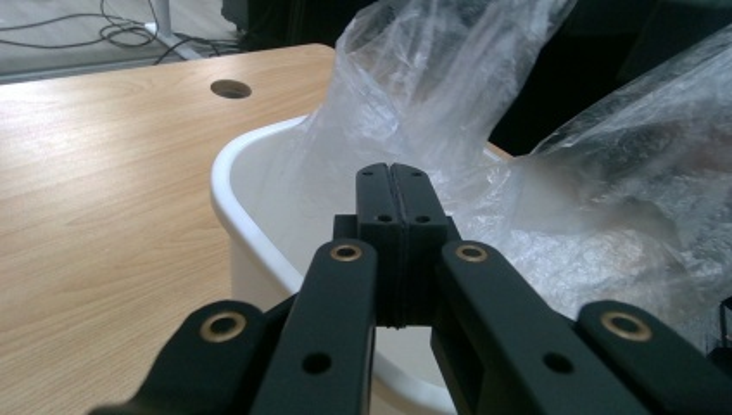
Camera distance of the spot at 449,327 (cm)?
8 cm.
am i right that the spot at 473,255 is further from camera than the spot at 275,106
Nope.
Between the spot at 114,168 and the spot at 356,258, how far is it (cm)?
33 cm.
